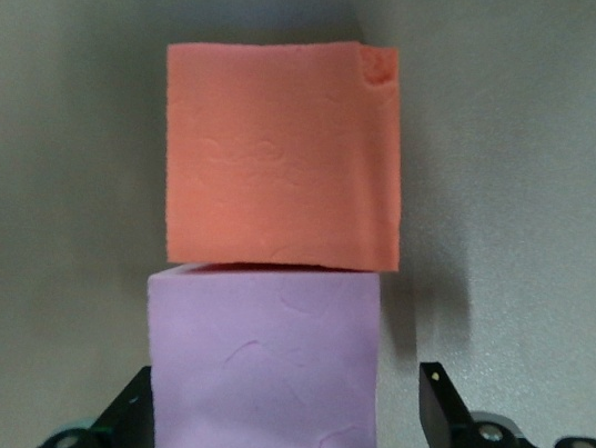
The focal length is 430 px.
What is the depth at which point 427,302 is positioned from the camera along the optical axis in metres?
0.16

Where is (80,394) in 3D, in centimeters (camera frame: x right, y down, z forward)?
(-9.4, 7.3, 19.2)

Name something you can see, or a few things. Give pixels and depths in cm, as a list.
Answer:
- lilac-pink block (265, 377): 11.5 cm
- orange block (282, 156): 11.4 cm

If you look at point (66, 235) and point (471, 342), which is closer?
point (471, 342)

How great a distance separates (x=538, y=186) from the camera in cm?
15.4

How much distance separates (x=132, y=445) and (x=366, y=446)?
0.07 metres

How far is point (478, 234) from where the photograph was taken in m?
0.16

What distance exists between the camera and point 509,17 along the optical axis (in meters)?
0.15

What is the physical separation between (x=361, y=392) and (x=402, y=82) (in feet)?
0.37

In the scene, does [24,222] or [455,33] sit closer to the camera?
[455,33]

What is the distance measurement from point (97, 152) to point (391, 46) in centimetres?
12.9

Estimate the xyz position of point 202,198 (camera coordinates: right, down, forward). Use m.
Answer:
(-0.025, -0.007, 0.116)

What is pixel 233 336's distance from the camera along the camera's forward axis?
11.6 centimetres

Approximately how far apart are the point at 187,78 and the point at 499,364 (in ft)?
0.48

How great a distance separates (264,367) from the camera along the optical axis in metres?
0.12

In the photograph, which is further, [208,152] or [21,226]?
[21,226]

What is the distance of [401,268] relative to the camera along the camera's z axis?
0.539ft

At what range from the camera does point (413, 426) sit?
16.6cm
